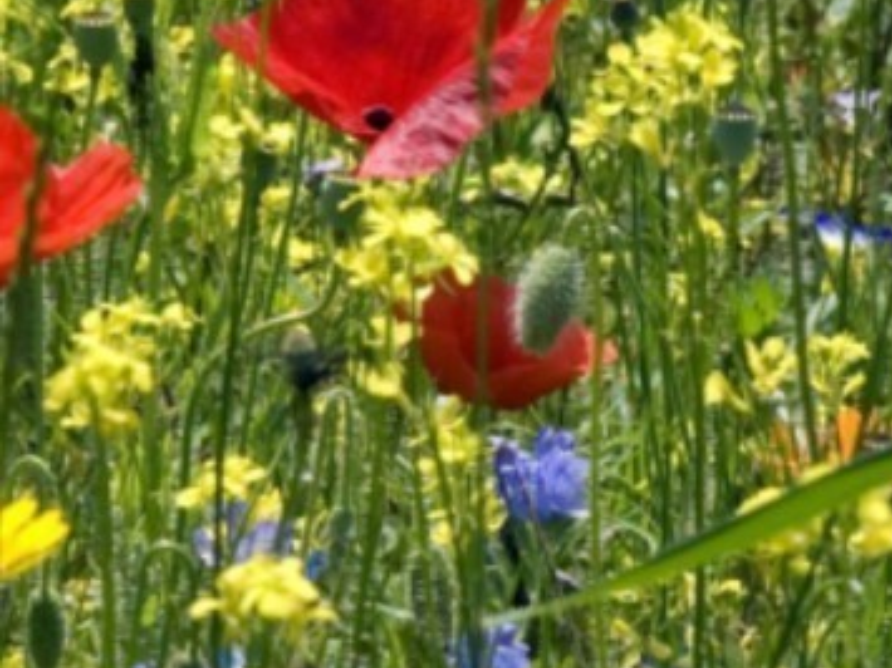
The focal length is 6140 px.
Q: Which is farther from the spot the photo was taken from, the red poppy flower at (400, 53) or the green leaf at (805, 501)?
A: The red poppy flower.
